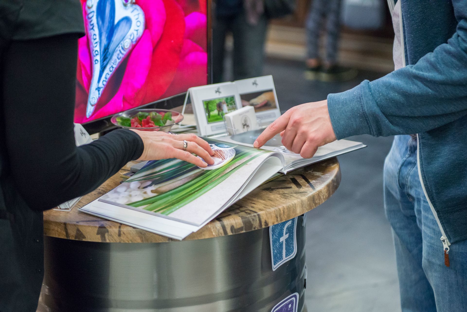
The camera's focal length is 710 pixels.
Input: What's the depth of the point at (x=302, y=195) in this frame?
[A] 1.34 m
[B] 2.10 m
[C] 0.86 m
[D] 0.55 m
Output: A
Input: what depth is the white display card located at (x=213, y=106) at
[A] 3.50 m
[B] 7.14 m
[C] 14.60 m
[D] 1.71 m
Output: D
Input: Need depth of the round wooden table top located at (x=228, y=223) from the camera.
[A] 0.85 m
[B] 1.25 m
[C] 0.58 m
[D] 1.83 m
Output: B
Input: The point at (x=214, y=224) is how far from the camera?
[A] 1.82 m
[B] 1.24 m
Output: B
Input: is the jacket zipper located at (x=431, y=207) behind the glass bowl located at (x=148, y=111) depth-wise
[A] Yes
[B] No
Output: B
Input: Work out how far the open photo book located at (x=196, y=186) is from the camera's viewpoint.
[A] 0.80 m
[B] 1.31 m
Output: B
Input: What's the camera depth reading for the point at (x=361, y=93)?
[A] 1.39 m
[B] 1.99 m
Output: A
